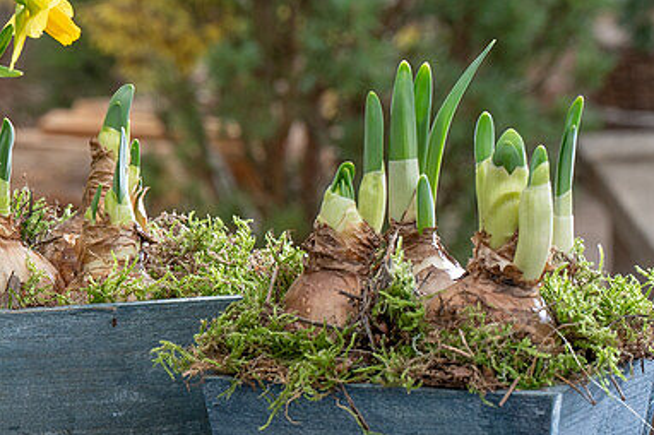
### How long does the bulb neck sprout at [103, 208] measure from end to end (cm)? No need to be exact. Number only.
9

### What distance separates the bulb neck sprout at [103, 208] from the camera (cm)? No need to be exact. Number only.
112

